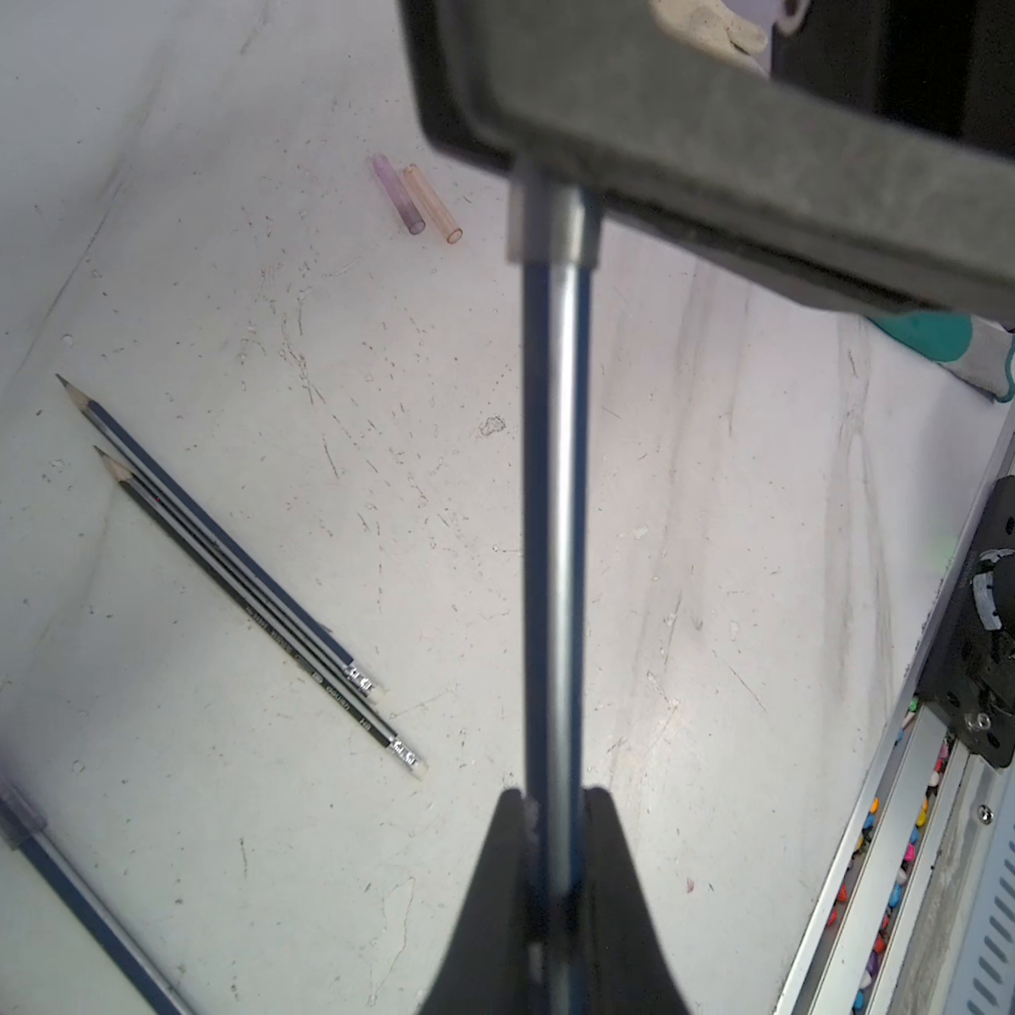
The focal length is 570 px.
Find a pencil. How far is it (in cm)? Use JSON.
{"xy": [147, 470], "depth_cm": 24.1}
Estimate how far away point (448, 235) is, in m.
0.328
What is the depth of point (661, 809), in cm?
28.0
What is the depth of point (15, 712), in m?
0.208
